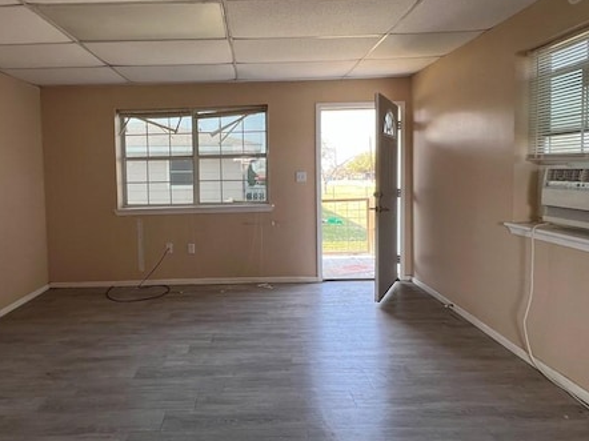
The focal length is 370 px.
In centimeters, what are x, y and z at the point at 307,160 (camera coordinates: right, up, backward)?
(12, 68, -412)

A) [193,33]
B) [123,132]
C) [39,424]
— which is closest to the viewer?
[39,424]

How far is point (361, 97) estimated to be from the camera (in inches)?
160

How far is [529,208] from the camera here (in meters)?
2.70

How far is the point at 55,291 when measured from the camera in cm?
387

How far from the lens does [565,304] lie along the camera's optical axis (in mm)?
2373

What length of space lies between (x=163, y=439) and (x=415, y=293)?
113 inches

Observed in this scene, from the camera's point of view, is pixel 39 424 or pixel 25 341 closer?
pixel 39 424

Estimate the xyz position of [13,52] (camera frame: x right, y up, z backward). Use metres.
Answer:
(-2.20, 1.31, -2.54)

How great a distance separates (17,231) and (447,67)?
4325mm

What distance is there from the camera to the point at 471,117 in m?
3.12

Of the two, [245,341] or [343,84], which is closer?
[245,341]

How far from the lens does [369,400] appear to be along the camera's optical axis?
221 cm

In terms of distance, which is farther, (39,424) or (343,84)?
(343,84)

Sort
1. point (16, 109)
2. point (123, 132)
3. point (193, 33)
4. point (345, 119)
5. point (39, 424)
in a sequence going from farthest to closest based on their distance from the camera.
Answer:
point (345, 119)
point (123, 132)
point (16, 109)
point (193, 33)
point (39, 424)

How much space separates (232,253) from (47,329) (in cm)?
191

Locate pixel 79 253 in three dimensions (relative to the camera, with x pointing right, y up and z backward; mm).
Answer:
(-2436, -371, -3967)

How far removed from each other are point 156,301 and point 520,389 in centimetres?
290

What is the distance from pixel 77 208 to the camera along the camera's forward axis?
390cm

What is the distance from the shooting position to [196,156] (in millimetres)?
4134

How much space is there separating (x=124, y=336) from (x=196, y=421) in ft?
4.02

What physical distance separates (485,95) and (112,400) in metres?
3.24

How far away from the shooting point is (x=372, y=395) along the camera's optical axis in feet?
7.43
